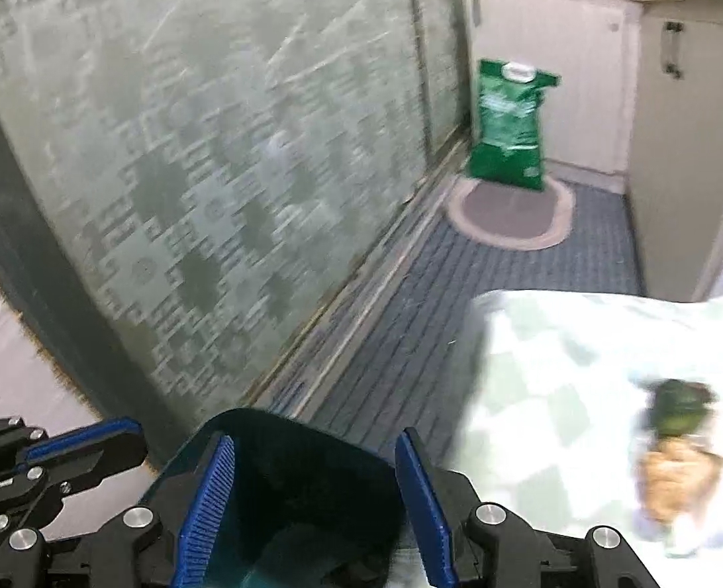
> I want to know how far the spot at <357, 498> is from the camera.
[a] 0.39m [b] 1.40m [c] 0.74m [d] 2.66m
[a]
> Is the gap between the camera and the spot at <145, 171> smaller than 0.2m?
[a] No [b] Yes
[a]
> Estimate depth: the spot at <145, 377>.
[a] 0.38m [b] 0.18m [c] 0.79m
[a]
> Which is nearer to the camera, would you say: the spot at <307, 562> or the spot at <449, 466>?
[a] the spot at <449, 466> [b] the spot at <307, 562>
[a]
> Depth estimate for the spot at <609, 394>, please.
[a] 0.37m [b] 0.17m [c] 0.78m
[b]
